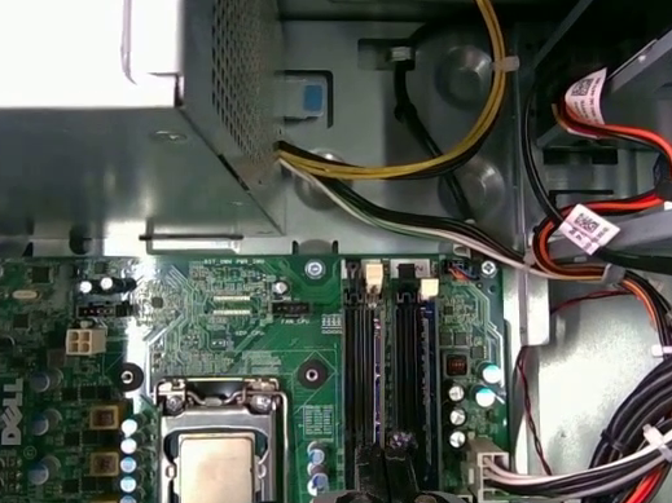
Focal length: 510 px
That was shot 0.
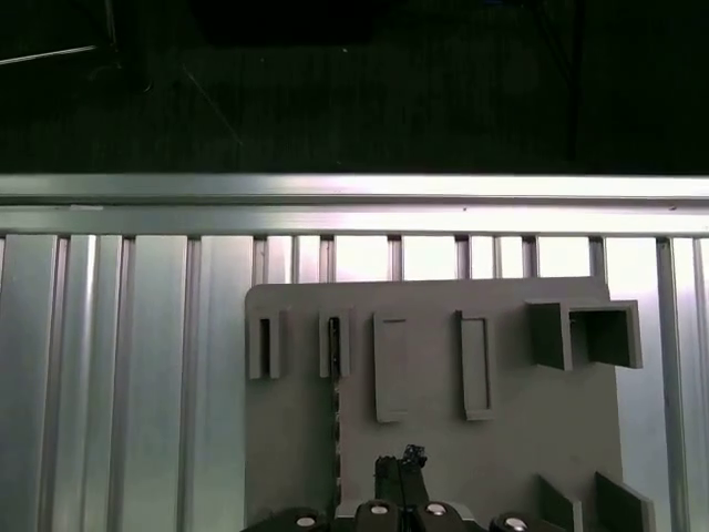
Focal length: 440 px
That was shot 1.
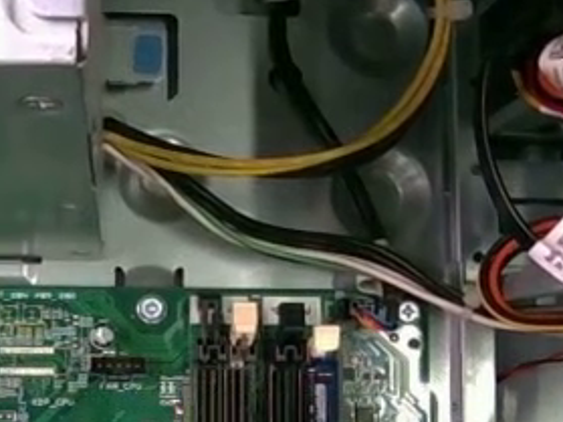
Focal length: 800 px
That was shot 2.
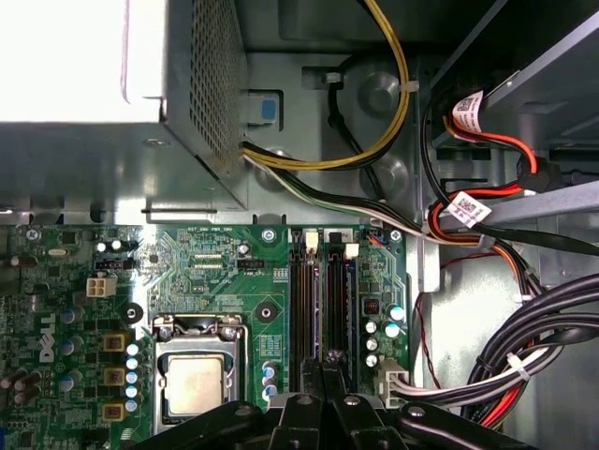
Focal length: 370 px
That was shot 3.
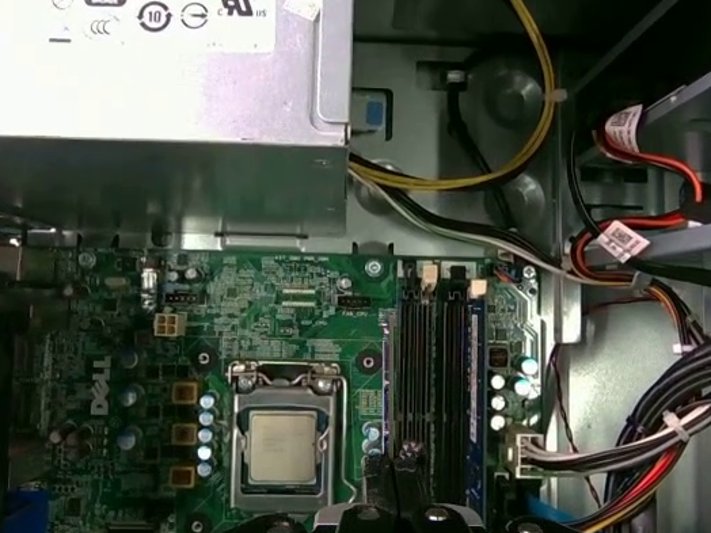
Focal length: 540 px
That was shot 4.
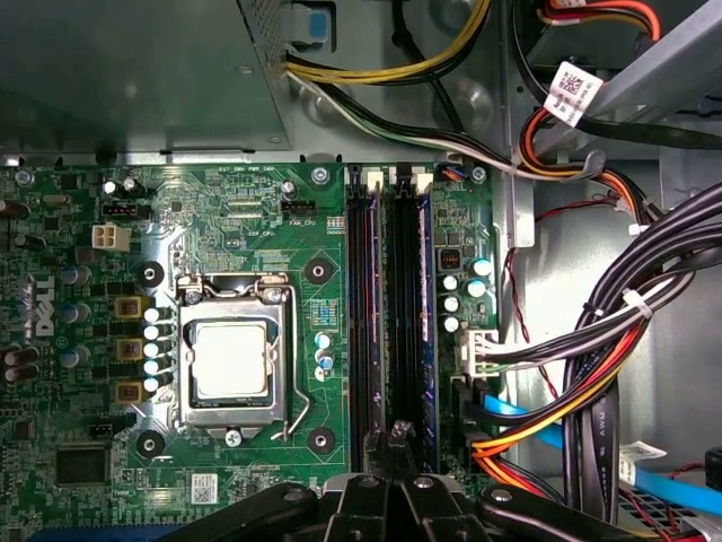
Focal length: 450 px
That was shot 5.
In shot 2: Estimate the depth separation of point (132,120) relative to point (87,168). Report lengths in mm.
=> It's 114 millimetres deeper.
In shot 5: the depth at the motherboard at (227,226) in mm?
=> 203 millimetres or so.
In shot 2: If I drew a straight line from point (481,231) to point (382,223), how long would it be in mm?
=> Around 28 millimetres, point to point.
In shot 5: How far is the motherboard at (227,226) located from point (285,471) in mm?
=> ~113 millimetres
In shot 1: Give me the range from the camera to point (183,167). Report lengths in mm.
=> 1082 millimetres or so.
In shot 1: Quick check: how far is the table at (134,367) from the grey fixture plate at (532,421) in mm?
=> Around 227 millimetres, point to point.
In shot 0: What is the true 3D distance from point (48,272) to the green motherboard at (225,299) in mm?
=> 74 millimetres or so.
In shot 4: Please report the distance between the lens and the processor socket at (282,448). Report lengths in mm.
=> 238 millimetres.
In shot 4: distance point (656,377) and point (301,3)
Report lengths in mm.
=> I get 248 millimetres.
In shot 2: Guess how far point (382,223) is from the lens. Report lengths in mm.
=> 249 millimetres, roughly.
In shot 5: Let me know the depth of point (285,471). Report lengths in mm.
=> 197 millimetres or so.
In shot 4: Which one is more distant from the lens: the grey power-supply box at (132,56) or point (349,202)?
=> My answer is point (349,202).
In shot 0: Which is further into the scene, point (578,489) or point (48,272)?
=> Point (48,272) sits farther back.
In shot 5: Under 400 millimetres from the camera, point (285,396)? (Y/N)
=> Y
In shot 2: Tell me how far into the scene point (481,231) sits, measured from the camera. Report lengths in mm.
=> Close to 248 millimetres.
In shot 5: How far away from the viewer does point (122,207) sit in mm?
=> Maybe 196 millimetres.
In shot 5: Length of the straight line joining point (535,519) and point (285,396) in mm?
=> Around 124 millimetres, point to point.
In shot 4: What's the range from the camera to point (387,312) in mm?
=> It's 249 millimetres away.
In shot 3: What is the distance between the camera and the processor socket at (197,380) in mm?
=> The processor socket at (197,380) sits about 199 millimetres away.
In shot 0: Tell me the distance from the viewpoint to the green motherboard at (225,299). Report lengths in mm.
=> Depth: 213 millimetres.
